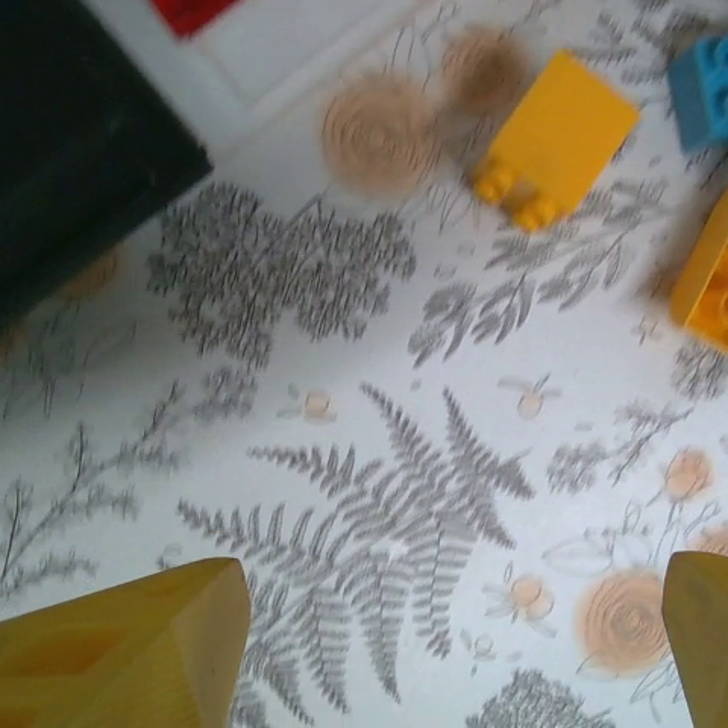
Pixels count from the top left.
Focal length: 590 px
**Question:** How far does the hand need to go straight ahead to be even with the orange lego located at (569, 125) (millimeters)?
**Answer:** 118 millimetres.

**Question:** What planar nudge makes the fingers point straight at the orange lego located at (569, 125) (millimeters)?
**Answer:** Right: 34 millimetres, up: 60 millimetres.

